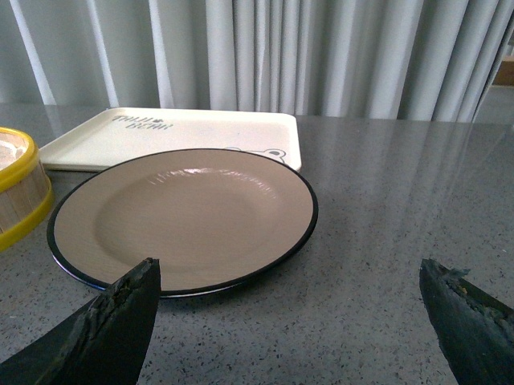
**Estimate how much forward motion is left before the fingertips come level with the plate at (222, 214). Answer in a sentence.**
To be level with the plate at (222, 214), the gripper must still advance 19.1 centimetres.

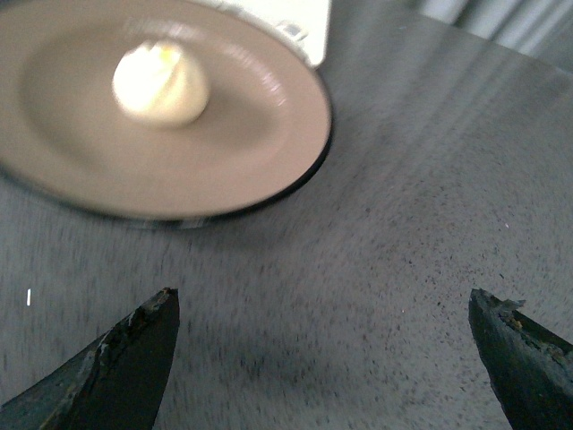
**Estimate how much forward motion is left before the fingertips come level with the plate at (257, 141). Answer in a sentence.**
To be level with the plate at (257, 141), the gripper must still advance 17.9 centimetres.

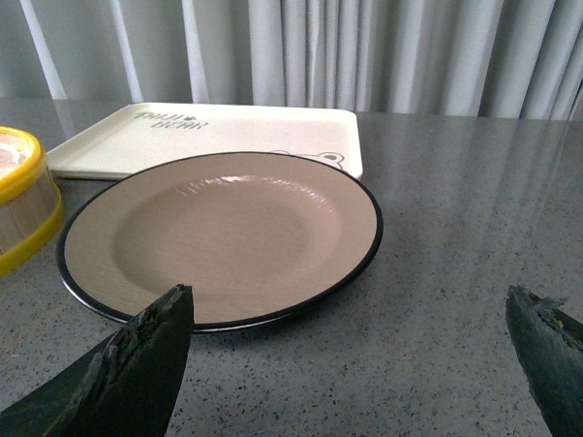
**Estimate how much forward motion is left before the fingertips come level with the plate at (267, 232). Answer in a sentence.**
To be level with the plate at (267, 232), the gripper must still advance 18.9 centimetres.

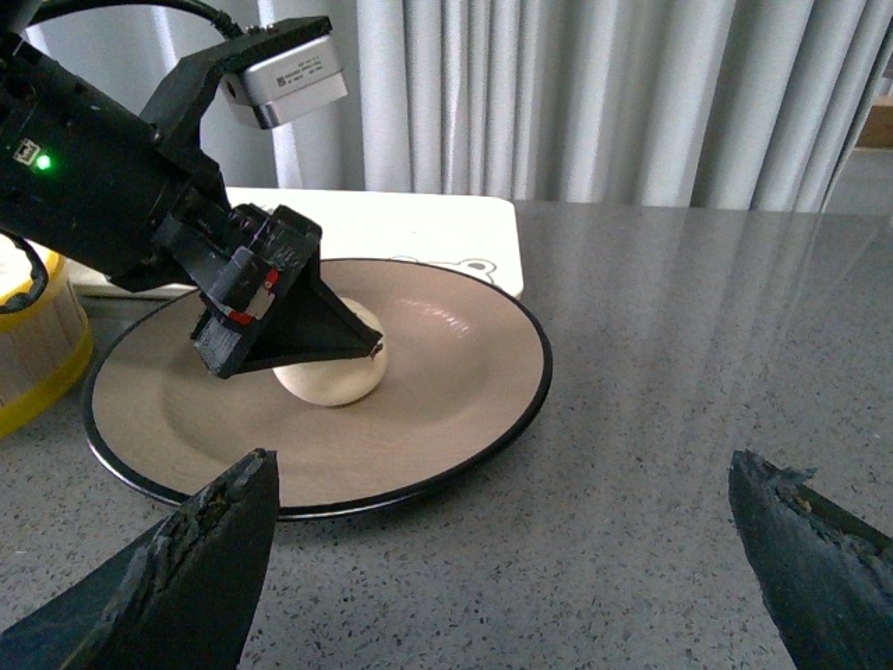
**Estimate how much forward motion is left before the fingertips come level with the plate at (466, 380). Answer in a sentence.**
To be level with the plate at (466, 380), the gripper must still advance 16.9 centimetres.

